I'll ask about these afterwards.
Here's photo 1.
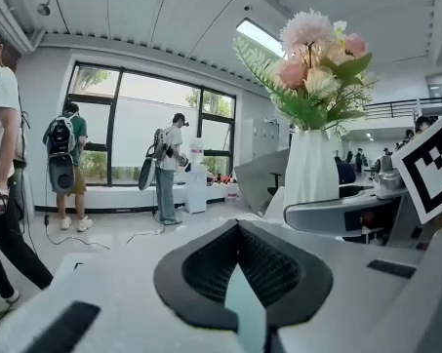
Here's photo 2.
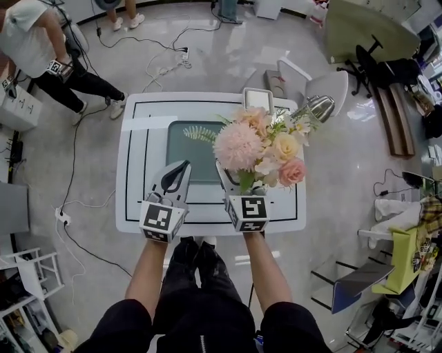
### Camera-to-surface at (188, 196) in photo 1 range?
8 ft.

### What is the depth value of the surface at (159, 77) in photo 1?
8 ft.

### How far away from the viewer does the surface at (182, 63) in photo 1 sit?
7 ft.

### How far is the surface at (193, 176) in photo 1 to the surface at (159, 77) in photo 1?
7 ft.

